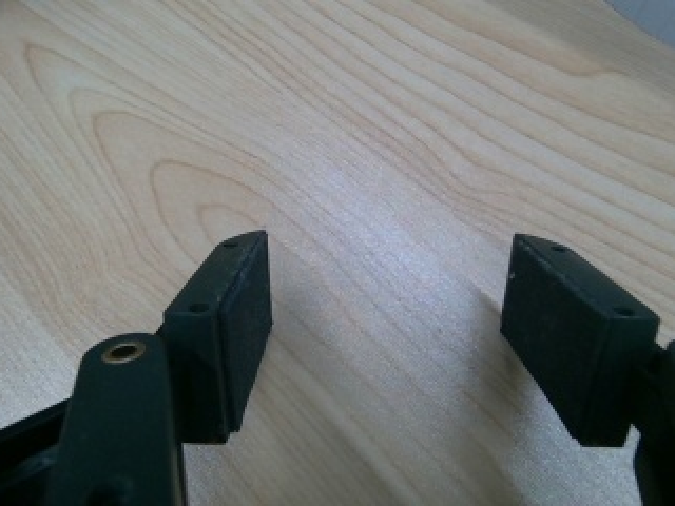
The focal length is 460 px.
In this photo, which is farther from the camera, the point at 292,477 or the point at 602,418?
the point at 292,477

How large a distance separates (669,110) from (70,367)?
181 millimetres

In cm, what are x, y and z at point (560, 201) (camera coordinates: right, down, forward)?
(6.0, -1.4, 12.2)

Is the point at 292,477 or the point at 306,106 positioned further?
the point at 306,106

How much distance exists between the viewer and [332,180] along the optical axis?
5.01 inches

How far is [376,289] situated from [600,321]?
2.14 inches

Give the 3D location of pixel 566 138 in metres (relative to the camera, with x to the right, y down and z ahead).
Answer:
(0.068, -0.034, 0.133)

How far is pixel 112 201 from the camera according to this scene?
0.414 ft

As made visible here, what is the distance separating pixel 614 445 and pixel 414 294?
0.170 feet

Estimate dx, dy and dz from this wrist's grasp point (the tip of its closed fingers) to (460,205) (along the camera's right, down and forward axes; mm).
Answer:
(21, -19, 10)

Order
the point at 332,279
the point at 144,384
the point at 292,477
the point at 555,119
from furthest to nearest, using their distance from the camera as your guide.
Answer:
the point at 555,119
the point at 332,279
the point at 292,477
the point at 144,384

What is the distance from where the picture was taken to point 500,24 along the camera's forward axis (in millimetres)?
160

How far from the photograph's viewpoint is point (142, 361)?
62 mm

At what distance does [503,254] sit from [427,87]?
6.2 centimetres

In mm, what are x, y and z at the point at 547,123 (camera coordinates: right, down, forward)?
(63, -39, 136)

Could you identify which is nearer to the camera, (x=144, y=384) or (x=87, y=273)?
(x=144, y=384)

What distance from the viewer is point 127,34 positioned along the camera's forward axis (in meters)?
0.16

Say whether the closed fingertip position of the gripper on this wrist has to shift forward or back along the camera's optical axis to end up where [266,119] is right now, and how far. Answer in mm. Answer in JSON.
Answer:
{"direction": "forward", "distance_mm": 27}

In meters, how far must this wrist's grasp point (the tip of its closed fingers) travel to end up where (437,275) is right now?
0.01

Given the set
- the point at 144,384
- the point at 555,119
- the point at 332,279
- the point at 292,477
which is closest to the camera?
the point at 144,384

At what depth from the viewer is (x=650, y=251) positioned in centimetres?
11.4

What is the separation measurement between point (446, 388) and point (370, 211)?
0.05 meters

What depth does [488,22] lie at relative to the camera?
0.16 meters

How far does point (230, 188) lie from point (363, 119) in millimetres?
45

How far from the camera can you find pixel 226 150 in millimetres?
134

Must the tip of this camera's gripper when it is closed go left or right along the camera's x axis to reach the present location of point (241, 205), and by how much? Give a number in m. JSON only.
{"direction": "left", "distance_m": 0.038}

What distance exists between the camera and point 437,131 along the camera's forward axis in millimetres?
135
